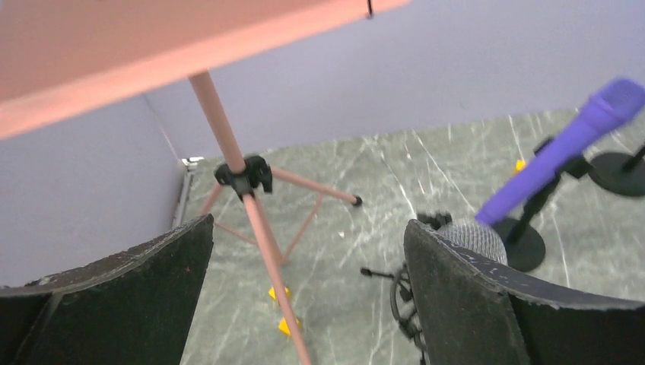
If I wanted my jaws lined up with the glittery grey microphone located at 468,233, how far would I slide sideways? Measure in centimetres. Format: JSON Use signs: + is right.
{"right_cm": 11.1}
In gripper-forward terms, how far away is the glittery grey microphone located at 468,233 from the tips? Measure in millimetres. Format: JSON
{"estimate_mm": 41}
